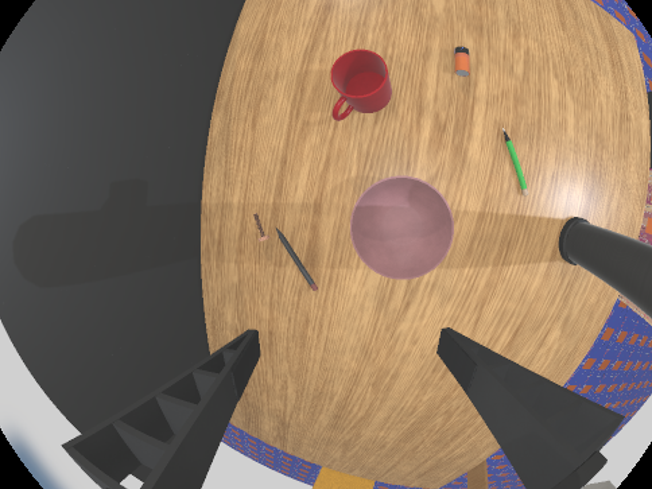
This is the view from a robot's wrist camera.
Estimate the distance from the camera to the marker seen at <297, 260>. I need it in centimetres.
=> Approximately 46.0 cm.
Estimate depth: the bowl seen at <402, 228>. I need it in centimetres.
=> 38.4 cm from the camera.
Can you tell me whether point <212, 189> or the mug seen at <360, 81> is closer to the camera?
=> Pretty sure it's the mug seen at <360, 81>.
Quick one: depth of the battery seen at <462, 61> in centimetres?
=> Depth: 25.4 cm.
